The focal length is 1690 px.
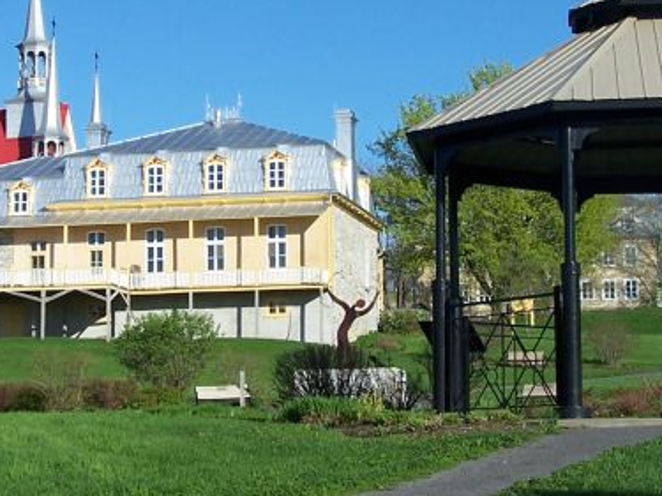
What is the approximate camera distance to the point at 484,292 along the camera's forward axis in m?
63.1

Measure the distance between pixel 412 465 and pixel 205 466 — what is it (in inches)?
70.8

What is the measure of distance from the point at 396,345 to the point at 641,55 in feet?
131

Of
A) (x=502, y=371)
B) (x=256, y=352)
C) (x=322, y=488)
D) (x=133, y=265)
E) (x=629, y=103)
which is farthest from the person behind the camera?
(x=133, y=265)

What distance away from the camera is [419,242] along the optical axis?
2573 inches

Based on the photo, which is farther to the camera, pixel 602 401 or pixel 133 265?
pixel 133 265

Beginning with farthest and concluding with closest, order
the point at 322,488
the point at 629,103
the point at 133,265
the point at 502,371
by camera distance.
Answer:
the point at 133,265, the point at 502,371, the point at 629,103, the point at 322,488

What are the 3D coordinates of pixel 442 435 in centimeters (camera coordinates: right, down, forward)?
(110, 185, 1686)

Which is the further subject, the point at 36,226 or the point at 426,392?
the point at 36,226

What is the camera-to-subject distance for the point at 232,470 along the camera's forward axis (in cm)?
1437

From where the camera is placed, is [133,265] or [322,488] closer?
[322,488]

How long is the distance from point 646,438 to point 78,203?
177ft

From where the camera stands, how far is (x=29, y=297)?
67.2m

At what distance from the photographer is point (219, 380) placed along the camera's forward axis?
4007cm

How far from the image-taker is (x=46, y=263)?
6850cm

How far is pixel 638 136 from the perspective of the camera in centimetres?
2197

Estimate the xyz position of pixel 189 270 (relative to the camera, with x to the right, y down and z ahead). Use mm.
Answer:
(-5581, 906, 66598)

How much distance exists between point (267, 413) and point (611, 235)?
4866cm

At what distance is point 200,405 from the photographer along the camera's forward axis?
2673 centimetres

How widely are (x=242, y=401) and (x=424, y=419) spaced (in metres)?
9.21

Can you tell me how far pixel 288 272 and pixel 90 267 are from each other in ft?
26.8

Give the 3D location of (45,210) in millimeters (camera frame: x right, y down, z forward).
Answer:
(-11674, -1507, 68518)

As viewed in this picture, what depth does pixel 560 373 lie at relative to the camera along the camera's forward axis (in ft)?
60.0
